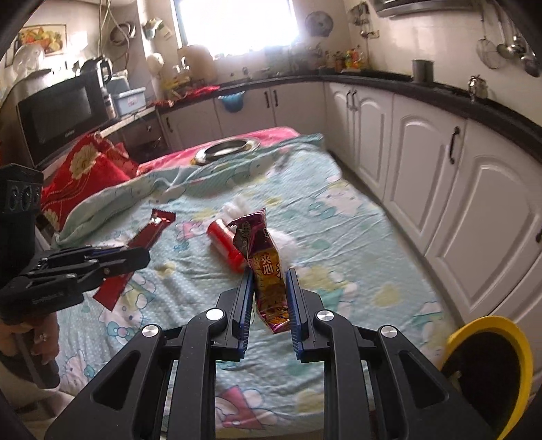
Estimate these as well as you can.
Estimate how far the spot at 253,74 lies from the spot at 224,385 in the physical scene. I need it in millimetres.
2086
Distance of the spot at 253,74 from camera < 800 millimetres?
No.
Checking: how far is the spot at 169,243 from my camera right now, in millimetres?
317
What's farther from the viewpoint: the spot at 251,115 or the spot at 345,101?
spot at 251,115
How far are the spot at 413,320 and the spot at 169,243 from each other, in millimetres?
359
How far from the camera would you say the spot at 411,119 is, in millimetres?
621
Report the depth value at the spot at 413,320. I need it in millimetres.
169
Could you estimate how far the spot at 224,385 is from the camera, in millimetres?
149
